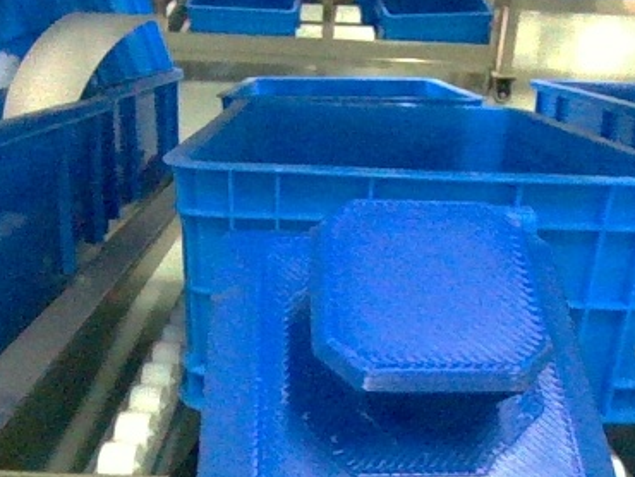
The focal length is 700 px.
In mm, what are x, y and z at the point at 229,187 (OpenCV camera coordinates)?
(-48, -27, 386)

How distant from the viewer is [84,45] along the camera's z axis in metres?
0.742

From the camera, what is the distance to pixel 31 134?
56.0 cm

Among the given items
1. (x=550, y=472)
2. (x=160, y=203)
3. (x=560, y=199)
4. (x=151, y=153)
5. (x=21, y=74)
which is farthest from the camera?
(x=151, y=153)

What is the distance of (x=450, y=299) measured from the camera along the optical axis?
0.064 meters

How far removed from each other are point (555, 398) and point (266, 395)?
28 mm

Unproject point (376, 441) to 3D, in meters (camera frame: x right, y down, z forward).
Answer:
(0.005, 0.018, 0.061)

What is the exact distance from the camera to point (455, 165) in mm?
816

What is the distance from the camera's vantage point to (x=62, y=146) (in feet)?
2.123

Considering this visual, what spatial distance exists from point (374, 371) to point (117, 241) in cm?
73.9

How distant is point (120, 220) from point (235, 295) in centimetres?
85.2

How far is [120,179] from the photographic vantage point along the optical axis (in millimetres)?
913

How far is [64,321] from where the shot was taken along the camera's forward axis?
0.542 meters

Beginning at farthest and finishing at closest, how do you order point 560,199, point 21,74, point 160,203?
1. point 160,203
2. point 21,74
3. point 560,199

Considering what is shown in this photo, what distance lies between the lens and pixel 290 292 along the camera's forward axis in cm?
7.3

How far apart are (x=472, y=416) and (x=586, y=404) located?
0.045 ft

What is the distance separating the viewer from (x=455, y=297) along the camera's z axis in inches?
2.55

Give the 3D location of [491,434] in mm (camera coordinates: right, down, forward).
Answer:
(16, 18, 62)

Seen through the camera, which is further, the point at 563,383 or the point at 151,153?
the point at 151,153

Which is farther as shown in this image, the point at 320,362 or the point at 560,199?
the point at 560,199

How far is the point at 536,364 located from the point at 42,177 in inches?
23.83

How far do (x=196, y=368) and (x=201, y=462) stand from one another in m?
0.386

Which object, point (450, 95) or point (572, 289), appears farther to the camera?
point (450, 95)
